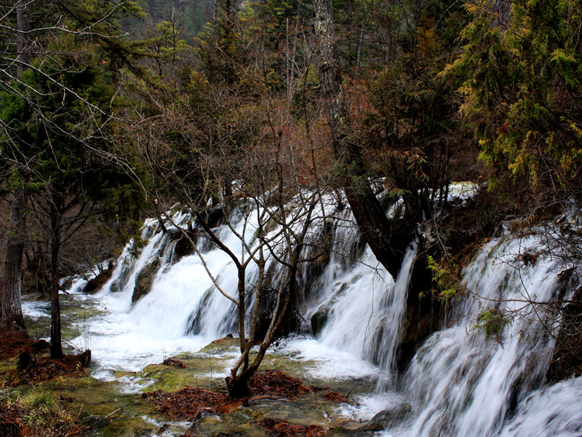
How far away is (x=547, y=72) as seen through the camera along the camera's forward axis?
429 cm

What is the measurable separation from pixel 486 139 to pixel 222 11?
1939cm

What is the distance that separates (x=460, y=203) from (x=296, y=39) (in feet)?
14.3

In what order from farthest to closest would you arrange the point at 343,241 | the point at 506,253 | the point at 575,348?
the point at 343,241
the point at 506,253
the point at 575,348

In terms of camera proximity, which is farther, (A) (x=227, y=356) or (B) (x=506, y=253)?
(A) (x=227, y=356)

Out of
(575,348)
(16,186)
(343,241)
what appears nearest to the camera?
(575,348)

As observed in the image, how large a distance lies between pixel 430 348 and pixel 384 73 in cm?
461

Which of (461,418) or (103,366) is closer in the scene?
(461,418)

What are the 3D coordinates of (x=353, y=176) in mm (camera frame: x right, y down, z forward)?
(1054, -713, 7615)

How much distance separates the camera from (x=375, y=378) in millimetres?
7604

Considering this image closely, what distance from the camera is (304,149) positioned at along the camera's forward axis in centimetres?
854

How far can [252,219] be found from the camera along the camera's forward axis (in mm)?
15879

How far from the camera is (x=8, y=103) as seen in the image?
823 cm

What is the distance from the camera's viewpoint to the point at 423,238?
307 inches

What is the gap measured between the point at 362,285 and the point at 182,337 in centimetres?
496

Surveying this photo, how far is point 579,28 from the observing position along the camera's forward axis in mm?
3823

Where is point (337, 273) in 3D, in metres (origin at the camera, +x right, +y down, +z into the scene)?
(1.12, 1.30, 10.80)

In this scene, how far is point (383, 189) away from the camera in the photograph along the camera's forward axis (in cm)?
1056

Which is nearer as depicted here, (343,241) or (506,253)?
(506,253)

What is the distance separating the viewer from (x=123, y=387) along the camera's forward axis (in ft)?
24.6

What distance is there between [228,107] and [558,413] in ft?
37.2

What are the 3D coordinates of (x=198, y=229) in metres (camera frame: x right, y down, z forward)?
(-3.64, 0.44, 17.96)

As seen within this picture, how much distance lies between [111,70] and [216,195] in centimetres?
499
